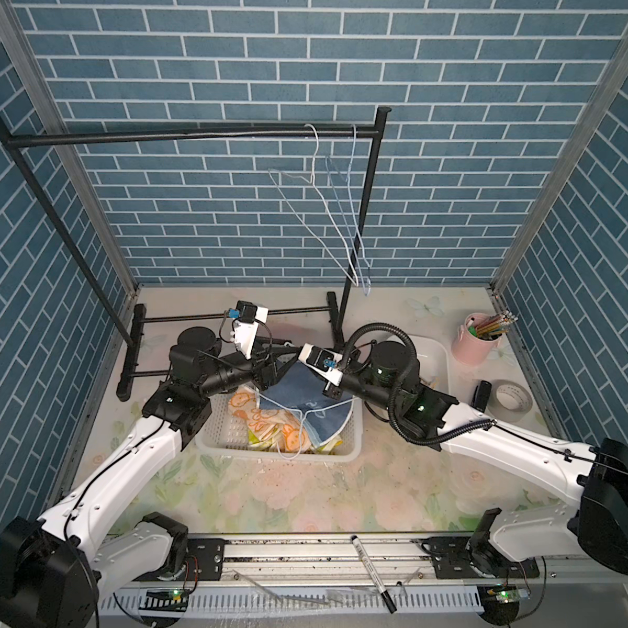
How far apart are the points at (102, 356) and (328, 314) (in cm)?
66.7
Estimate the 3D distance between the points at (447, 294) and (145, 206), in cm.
94.2
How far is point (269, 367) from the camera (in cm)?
64.9
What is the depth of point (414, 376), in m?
0.574
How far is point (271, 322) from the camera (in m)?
1.136
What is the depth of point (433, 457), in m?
0.895
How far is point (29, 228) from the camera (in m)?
0.803
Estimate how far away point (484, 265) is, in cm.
121.3
